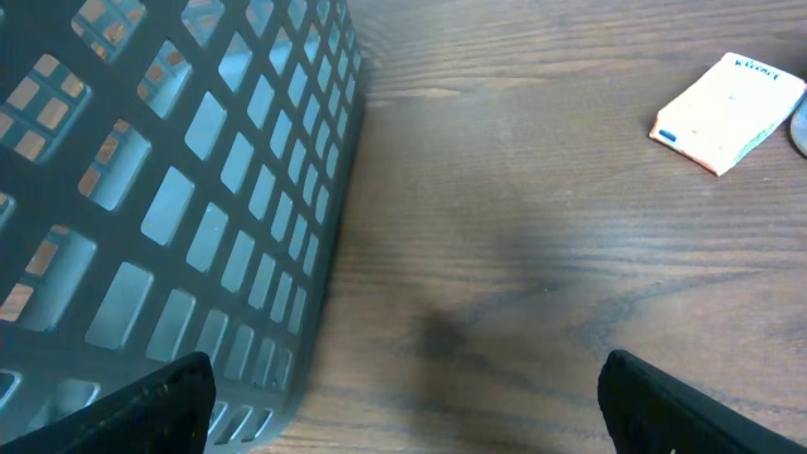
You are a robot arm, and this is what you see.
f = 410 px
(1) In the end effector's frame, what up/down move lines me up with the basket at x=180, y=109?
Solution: up by 48 millimeters
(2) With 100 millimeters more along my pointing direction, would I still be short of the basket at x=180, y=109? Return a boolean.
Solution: false
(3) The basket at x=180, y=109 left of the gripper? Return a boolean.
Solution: true
